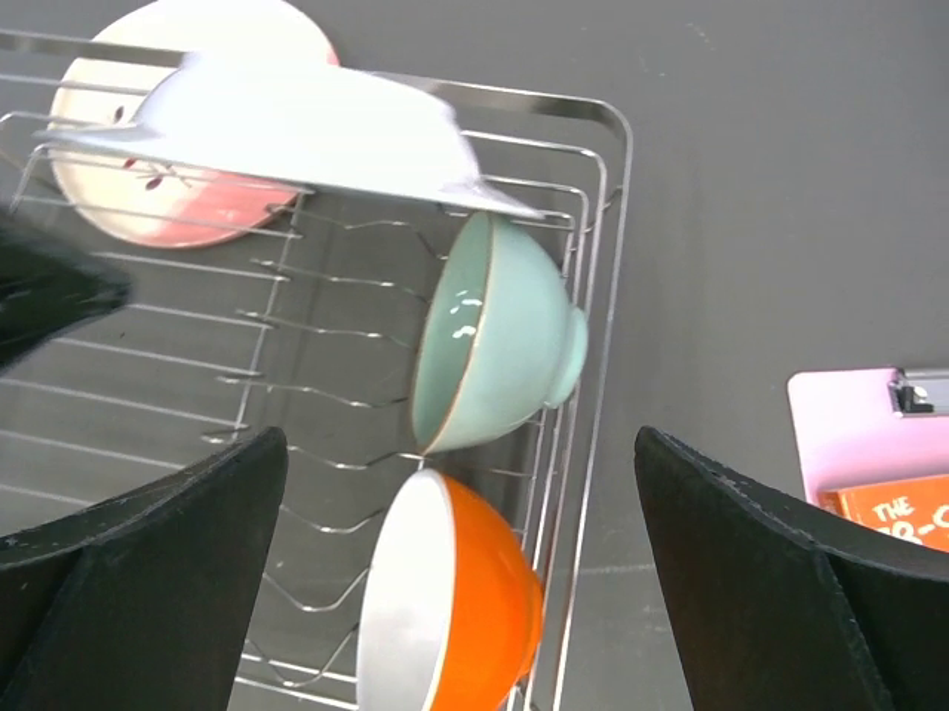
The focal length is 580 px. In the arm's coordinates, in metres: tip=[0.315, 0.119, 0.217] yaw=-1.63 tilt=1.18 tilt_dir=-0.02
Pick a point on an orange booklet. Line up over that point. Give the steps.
Orange booklet: at (908, 510)
Going straight down, the gripper lands at: (488, 499)
Offset right in the image ≈ 0.222 m
Offset up in the image ≈ -0.008 m
Image right, in the arm's axes = (cos(yaw), sin(yaw)) = (cos(-1.63), sin(-1.63)) = (-0.059, -0.998)
Image up, in the arm's axes = (-sin(yaw), cos(yaw)) = (0.998, -0.059)
Move = offset right × image right + offset up × image up = 0.222 × (-0.059, -0.998) + (-0.008) × (0.998, -0.059) = (-0.021, -0.221) m
Target = tip + move = (0.315, 0.119) + (-0.021, -0.221) = (0.294, -0.102) m
Length of the move = √((-0.021)² + (-0.221)²) = 0.222 m
Lined up already (within 0.02 m)? 0.222 ≥ 0.02, so no
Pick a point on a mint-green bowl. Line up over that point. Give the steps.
Mint-green bowl: at (501, 354)
Going straight down, the gripper lands at: (488, 499)
Offset right in the image ≈ 0.009 m
Offset up in the image ≈ 0.046 m
Image right, in the arm's axes = (cos(yaw), sin(yaw)) = (cos(-1.63), sin(-1.63)) = (-0.059, -0.998)
Image up, in the arm's axes = (-sin(yaw), cos(yaw)) = (0.998, -0.059)
Move = offset right × image right + offset up × image up = 0.009 × (-0.059, -0.998) + 0.046 × (0.998, -0.059) = (0.045, -0.012) m
Target = tip + move = (0.315, 0.119) + (0.045, -0.012) = (0.360, 0.107) m
Length of the move = √(0.045² + (-0.012)²) = 0.047 m
Lined up already (within 0.02 m)? 0.047 ≥ 0.02, so no
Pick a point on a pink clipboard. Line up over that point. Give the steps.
Pink clipboard: at (868, 425)
Going straight down, the gripper lands at: (488, 499)
Offset right in the image ≈ 0.224 m
Offset up in the image ≈ 0.041 m
Image right, in the arm's axes = (cos(yaw), sin(yaw)) = (cos(-1.63), sin(-1.63)) = (-0.059, -0.998)
Image up, in the arm's axes = (-sin(yaw), cos(yaw)) = (0.998, -0.059)
Move = offset right × image right + offset up × image up = 0.224 × (-0.059, -0.998) + 0.041 × (0.998, -0.059) = (0.028, -0.226) m
Target = tip + move = (0.315, 0.119) + (0.028, -0.226) = (0.343, -0.107) m
Length of the move = √(0.028² + (-0.226)²) = 0.228 m
Lined up already (within 0.02 m)? 0.228 ≥ 0.02, so no
